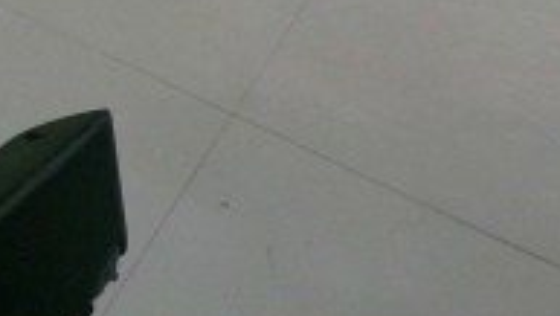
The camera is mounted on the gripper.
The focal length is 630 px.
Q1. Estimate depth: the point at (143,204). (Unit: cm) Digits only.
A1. 19.9

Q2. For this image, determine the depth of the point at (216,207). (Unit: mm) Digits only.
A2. 194

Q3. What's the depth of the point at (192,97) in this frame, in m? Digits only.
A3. 0.210

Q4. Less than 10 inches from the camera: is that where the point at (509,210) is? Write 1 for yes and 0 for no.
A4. 1

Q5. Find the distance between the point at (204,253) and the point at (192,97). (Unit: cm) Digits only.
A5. 5.2

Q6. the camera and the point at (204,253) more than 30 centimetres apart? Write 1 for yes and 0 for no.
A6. 0

